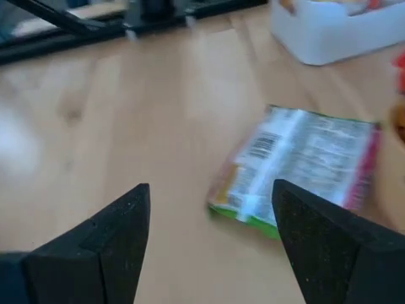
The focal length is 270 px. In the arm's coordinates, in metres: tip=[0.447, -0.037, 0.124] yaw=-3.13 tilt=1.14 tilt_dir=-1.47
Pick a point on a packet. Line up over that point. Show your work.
Packet: pixel (300, 169)
Going straight down, the gripper lands at: (230, 296)
Gap right in the image ≈ 0.067 m
Gap up in the image ≈ 0.078 m
Image right, in the arm's axes = (cos(yaw), sin(yaw)) = (cos(-3.13), sin(-3.13)) = (-1.000, -0.012)
Image up, in the arm's axes = (-sin(yaw), cos(yaw)) = (0.012, -1.000)
Move = gap right × image right + gap up × image up = 0.067 × (-1.000, -0.012) + 0.078 × (0.012, -1.000) = (-0.066, -0.079) m
Target = tip + move = (0.447, -0.037) + (-0.066, -0.079) = (0.381, -0.116) m
Distance to move = √((-0.066)² + (-0.079)²) = 0.103 m
Lined up to begin with (within 0.02 m)? 0.103 ≥ 0.02, so no
